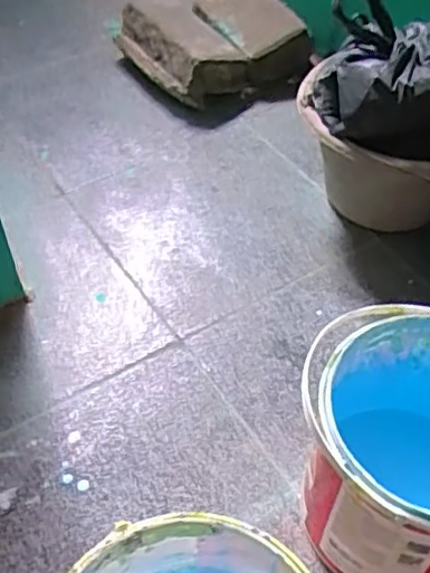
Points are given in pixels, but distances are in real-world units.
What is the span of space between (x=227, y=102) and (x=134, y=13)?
0.711 feet

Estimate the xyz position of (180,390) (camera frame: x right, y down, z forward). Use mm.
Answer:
(-38, 114, 740)

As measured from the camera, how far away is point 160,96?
108.8cm

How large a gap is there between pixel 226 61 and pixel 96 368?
0.548 m

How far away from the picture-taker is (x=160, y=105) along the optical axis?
1.076 meters

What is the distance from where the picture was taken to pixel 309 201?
92.3cm

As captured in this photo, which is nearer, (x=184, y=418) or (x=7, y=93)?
(x=184, y=418)

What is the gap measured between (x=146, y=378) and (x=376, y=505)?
13.59 inches

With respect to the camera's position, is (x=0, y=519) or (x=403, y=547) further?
(x=0, y=519)

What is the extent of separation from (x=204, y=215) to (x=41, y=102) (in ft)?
1.204

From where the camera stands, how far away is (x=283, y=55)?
109.0 cm

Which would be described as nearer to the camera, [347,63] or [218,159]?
[347,63]

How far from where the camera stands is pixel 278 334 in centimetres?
79.1

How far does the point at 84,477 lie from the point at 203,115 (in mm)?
619

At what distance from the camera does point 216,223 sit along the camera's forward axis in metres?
0.901

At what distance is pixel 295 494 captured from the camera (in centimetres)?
66.1

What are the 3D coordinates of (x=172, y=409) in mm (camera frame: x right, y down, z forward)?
(-46, 132, 724)

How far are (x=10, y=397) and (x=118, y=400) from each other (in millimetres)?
117

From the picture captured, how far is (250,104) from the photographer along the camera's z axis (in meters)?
1.089

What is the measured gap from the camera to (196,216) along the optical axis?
915 mm

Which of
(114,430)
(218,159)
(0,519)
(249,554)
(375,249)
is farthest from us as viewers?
(218,159)

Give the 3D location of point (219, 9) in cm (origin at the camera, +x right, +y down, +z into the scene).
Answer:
(0.7, -45.0, 112.2)

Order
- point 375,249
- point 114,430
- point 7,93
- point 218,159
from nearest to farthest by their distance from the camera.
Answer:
point 114,430 → point 375,249 → point 218,159 → point 7,93
